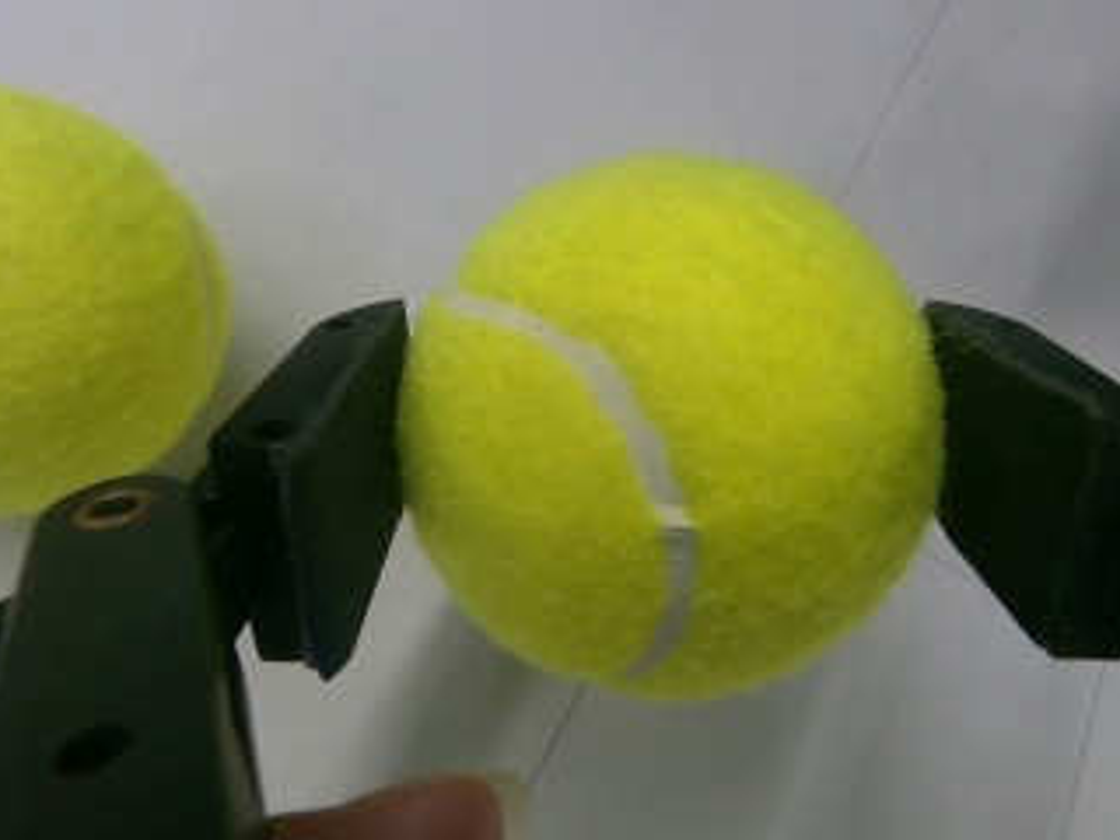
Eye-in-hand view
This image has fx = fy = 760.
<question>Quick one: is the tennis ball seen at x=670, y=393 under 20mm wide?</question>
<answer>nope</answer>
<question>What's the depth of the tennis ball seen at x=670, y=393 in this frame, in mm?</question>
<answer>63</answer>
